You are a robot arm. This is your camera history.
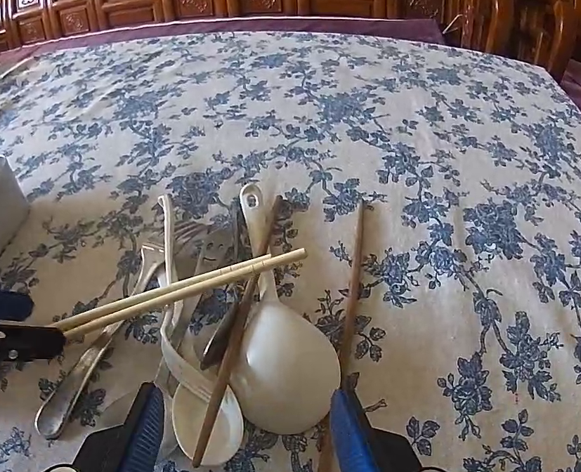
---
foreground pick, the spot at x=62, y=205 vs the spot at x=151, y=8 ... spot at x=62, y=205
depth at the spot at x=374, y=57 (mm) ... 568
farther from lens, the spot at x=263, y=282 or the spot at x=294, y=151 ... spot at x=294, y=151
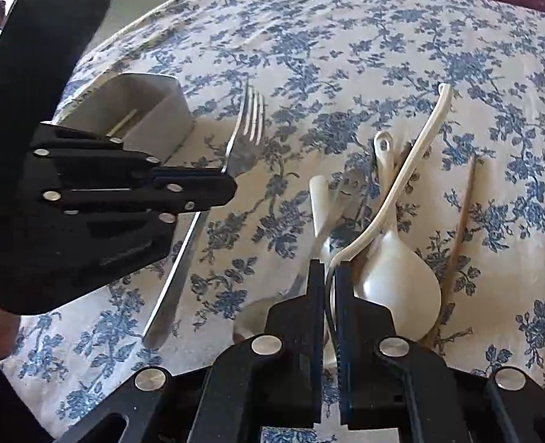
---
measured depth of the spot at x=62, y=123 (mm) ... 348
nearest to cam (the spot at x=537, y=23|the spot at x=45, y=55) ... spot at x=45, y=55
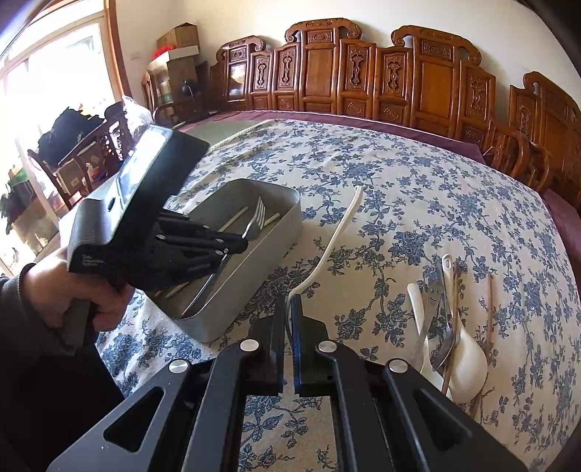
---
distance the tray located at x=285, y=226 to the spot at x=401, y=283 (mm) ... 148
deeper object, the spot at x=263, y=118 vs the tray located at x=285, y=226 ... spot at x=263, y=118
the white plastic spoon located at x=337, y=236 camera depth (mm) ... 288
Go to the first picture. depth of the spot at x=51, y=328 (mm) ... 211
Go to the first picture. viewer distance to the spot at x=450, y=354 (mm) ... 220
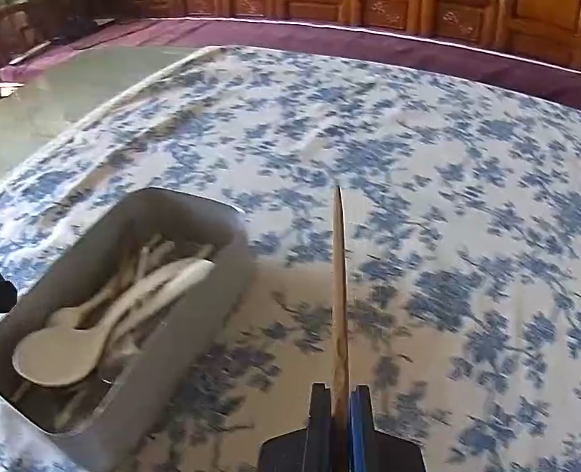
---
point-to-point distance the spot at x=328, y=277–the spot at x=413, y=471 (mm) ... 277
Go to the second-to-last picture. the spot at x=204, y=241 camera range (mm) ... 187
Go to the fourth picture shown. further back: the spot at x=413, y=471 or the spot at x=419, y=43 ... spot at x=419, y=43
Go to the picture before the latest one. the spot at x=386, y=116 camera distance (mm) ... 1065
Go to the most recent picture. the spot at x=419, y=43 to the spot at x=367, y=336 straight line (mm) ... 1057
